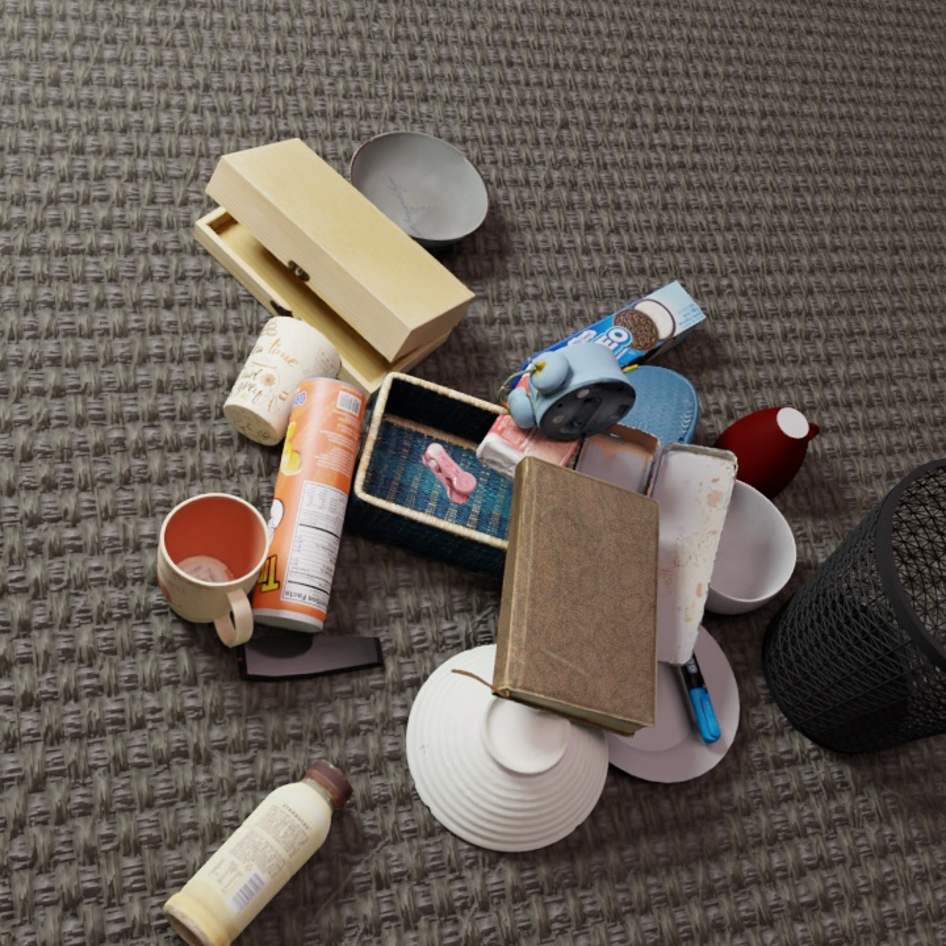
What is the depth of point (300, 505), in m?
1.00
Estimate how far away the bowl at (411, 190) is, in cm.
127.1
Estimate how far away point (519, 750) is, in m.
0.96
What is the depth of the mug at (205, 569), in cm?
98.0
